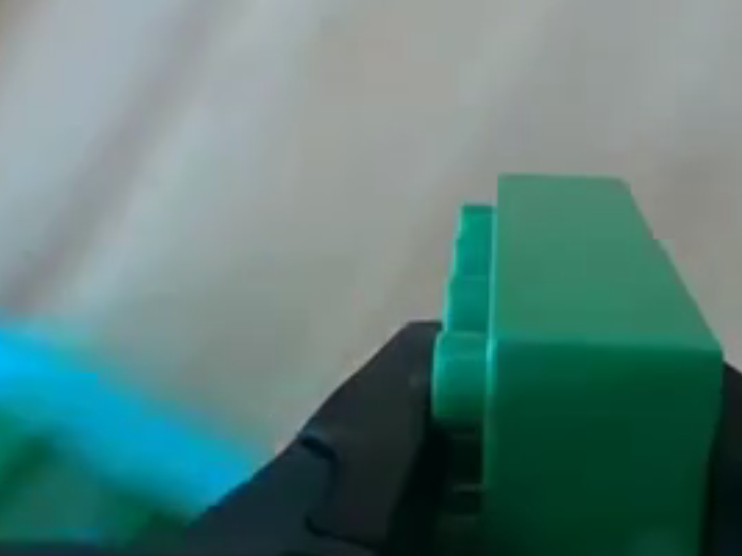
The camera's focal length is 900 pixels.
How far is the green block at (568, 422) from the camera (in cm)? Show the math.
Actual size ≈ 2.5 cm
Opposite edges: (431, 413), (716, 432)
Size in pixels = √((716 - 431)² + (432 - 413)²) = 286 px
Distance = focal length × actual size / size in pixels = 900 × 2.5 / 286 = 7.9 cm
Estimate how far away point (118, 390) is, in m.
0.255
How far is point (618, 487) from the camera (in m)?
0.075
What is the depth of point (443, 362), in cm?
8.1
